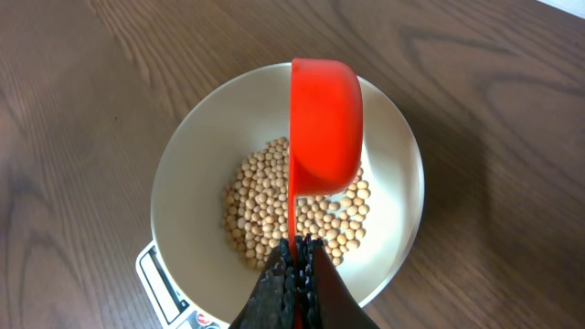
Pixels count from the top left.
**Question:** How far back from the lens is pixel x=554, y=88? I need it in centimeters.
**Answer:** 25.3

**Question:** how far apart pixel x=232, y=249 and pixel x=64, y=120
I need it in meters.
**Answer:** 0.343

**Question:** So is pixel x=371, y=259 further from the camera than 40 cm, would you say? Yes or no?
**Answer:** No

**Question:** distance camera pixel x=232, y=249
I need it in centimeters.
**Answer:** 22.5

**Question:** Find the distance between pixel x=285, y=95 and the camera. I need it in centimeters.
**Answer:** 22.2

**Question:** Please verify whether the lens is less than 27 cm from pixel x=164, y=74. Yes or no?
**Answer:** No

